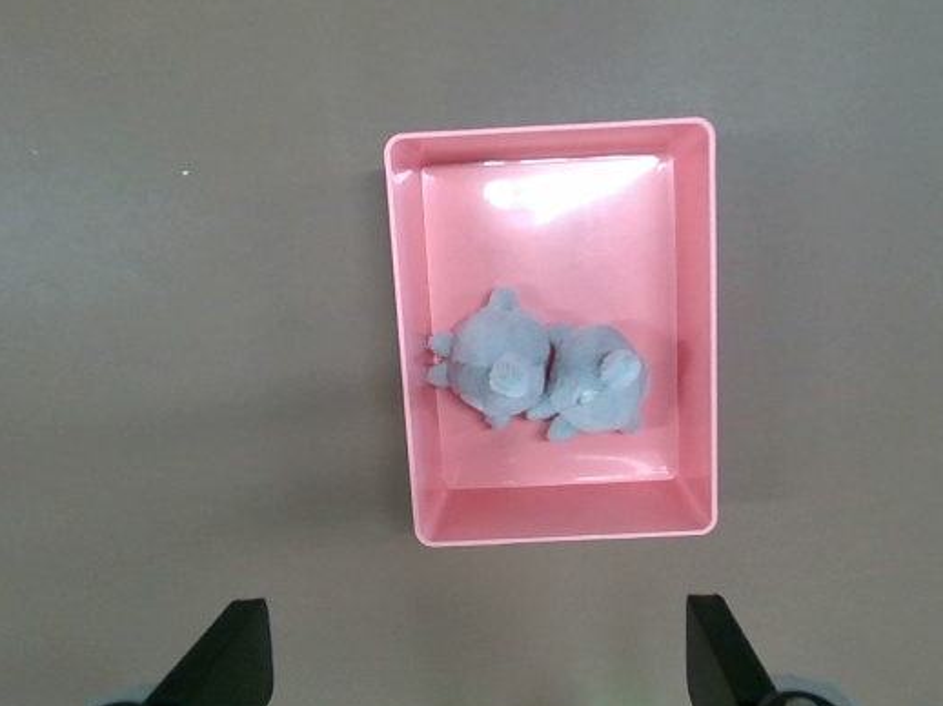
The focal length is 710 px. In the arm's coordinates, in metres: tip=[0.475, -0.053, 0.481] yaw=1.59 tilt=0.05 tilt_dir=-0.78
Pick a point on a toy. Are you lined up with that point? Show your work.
Toy: at (541, 379)
Going straight down, the gripper lands at: (524, 350)
Offset right in the image: about 0.013 m
Offset up in the image: about -0.026 m
Image right, in the arm's axes = (cos(yaw), sin(yaw)) = (cos(1.59), sin(1.59)) = (-0.019, 1.000)
Image up, in the arm's axes = (-sin(yaw), cos(yaw)) = (-1.000, -0.019)
Move = offset right * image right + offset up * image up = 0.013 * (-0.019, 1.000) + (-0.026) * (-1.000, -0.019) = (0.026, 0.013) m
Target = tip + move = (0.475, -0.053) + (0.026, 0.013) = (0.501, -0.040) m
Distance to move = sqrt(0.026^2 + 0.013^2) = 0.029 m
Lined up (within 0.02 m)? 0.029 >= 0.02, so no
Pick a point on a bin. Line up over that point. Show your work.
Bin: at (410, 348)
Going straight down, the gripper lands at: (524, 350)
Offset right in the image: about -0.091 m
Offset up in the image: about 0.003 m
Image right, in the arm's axes = (cos(yaw), sin(yaw)) = (cos(1.59), sin(1.59)) = (-0.019, 1.000)
Image up, in the arm's axes = (-sin(yaw), cos(yaw)) = (-1.000, -0.019)
Move = offset right * image right + offset up * image up = -0.091 * (-0.019, 1.000) + 0.003 * (-1.000, -0.019) = (-0.001, -0.091) m
Target = tip + move = (0.475, -0.053) + (-0.001, -0.091) = (0.474, -0.144) m
Distance to move = sqrt((-0.001)^2 + (-0.091)^2) = 0.091 m
Lined up already (within 0.02 m)? 0.091 >= 0.02, so no
